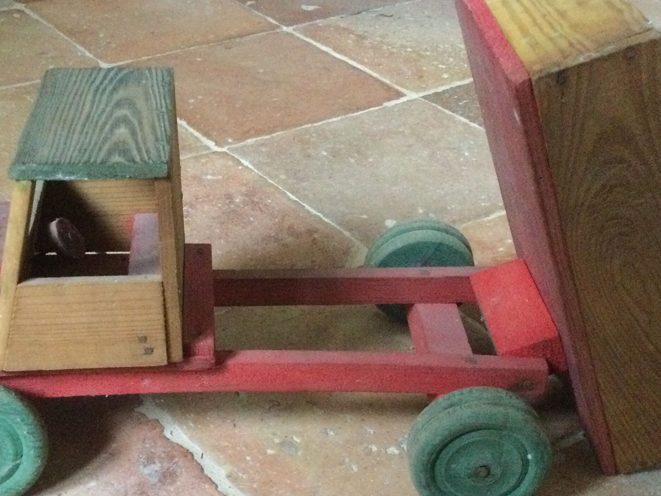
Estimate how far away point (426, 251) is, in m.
0.621
